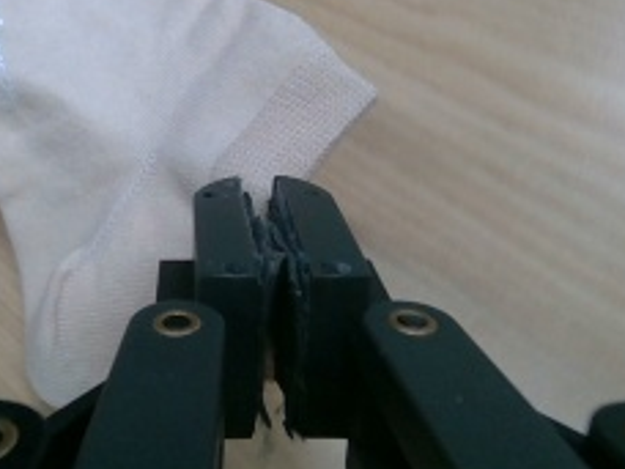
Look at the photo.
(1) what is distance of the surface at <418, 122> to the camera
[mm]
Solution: 171 mm
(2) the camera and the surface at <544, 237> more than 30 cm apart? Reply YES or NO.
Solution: NO
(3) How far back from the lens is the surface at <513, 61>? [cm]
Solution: 18.3 cm
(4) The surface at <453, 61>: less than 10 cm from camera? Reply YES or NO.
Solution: NO
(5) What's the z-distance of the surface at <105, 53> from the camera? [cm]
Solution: 14.0 cm
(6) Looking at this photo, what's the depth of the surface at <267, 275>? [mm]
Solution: 82 mm
